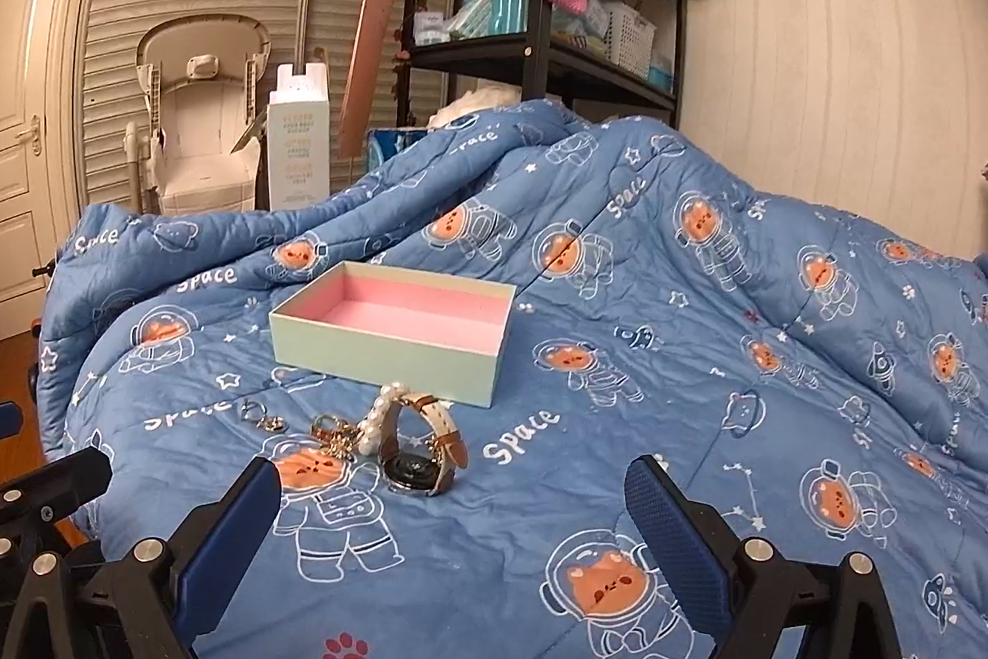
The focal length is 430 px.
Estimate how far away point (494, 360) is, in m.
0.32
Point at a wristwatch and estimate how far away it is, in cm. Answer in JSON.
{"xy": [409, 472], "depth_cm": 26.5}
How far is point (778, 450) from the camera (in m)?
0.28
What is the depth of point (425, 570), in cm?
19.8
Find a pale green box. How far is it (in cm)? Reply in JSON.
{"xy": [305, 337], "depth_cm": 34.6}
